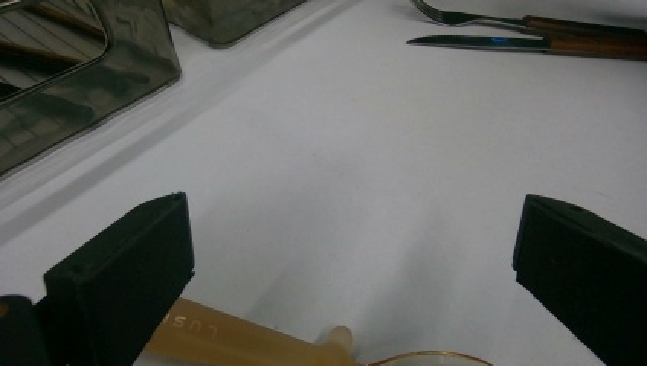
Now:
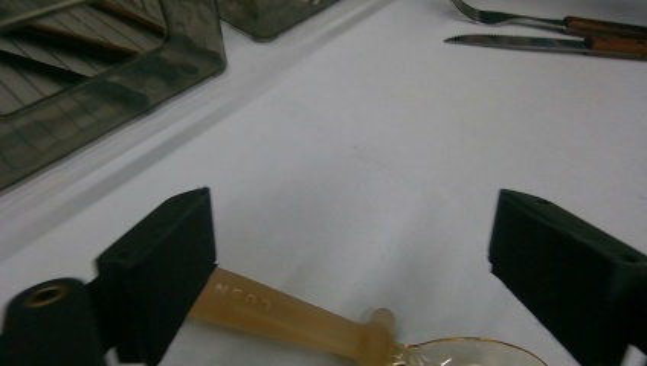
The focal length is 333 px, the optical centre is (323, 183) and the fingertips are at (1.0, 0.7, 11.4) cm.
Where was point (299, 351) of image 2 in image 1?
out of view
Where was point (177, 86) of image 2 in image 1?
[126, 97]
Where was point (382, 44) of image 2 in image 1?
[344, 48]
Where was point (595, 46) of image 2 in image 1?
[554, 45]
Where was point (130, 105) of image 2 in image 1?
[73, 119]
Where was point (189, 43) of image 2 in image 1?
[138, 51]
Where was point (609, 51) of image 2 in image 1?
[567, 49]
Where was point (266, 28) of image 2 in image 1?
[223, 33]
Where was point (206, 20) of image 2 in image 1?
[154, 26]
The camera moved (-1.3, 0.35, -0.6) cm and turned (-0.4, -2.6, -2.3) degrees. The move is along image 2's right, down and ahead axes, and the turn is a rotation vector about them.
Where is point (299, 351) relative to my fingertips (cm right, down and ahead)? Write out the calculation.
In image 1: out of view, so can't triangulate
Estimated depth ≈ 11.9 cm
Right of the camera = (x − centre x) × depth / focal length = (299 − 323) × 11.9 / 333 = -0.9 cm
Down from the camera = (y − centre y) × depth / focal length = (351 − 183) × 11.9 / 333 = 6.0 cm
From the fingertips = (right, down, depth) − fingertips = (-0.9, 6.0, 11.9) − (1.0, 0.7, 11.4) = (-1.9, 5.3, 0.5) cm
Would closing now pinch that exact spot? no
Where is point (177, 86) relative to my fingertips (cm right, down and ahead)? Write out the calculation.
In image 1: (126, 97)
Lens distortion: small
Without the rotation = (126, 97) rotated by (0.4, 2.6, 2.3) degrees = (149, 89)
Parallax in x = 149 − 177 = -28 px
Pixels from centre = 149 − 323 = -174 px
Depth = (focal length × move right − pixels from centre × move ahead) / parallax = (333 × (-1.3) − (-174) × (-0.6)) / (-28) = (-432.9 − 104.4) / (-28) = -537.3 / (-28) = 19.2 cm
Right of the camera = (x − centre x) × depth / focal length = (177 − 323) × 19.2 / 333 = -8.4 cm
Down from the camera = (y − centre y) × depth / focal length = (86 − 183) × 19.2 / 333 = -5.6 cm
From the fingertips = (right, down, depth) − fingertips = (-8.4, -5.6, 19.2) − (1.0, 0.7, 11.4) = (-9.4, -6.3, 7.8) cm
Would closing now pinch that exact spot? no
